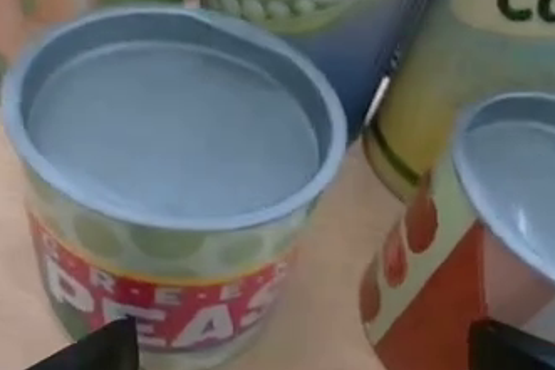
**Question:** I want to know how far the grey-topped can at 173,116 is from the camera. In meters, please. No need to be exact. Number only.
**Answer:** 0.11

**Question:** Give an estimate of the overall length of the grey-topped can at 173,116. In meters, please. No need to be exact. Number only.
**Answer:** 0.08

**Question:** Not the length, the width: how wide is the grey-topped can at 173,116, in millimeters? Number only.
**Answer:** 55

